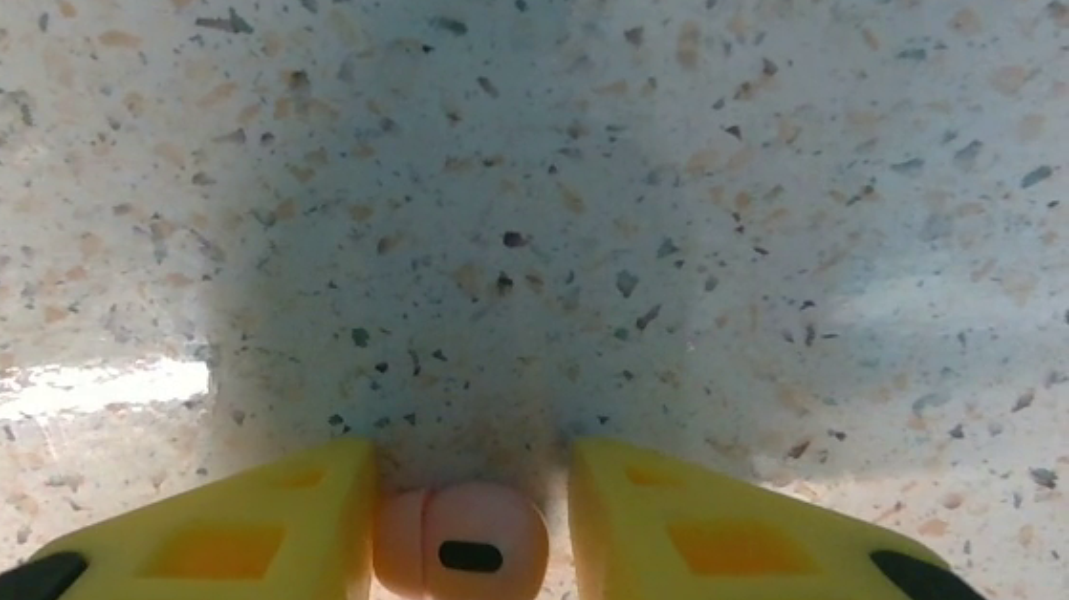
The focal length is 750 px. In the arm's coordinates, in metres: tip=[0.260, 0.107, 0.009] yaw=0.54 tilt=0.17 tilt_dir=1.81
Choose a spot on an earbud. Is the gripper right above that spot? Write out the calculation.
Earbud: pixel (467, 547)
Going straight down, the gripper lands at: (470, 474)
Gap right in the picture ~ -0.002 m
Gap up in the picture ~ -0.003 m
Picture right, in the arm's axes = (cos(yaw), sin(yaw)) = (cos(0.54), sin(0.54)) = (0.858, 0.514)
Picture up, in the arm's axes = (-sin(yaw), cos(yaw)) = (-0.514, 0.858)
Move = gap right * picture right + gap up * picture up = -0.002 * (0.858, 0.514) + (-0.003) * (-0.514, 0.858) = (0.000, -0.004) m
Goal = tip + move = (0.260, 0.107) + (0.000, -0.004) = (0.260, 0.103) m
Distance to move = sqrt(0.000**2 + (-0.004)**2) = 0.004 m
Lined up (within 0.02 m)? 0.004 < 0.02, so yes
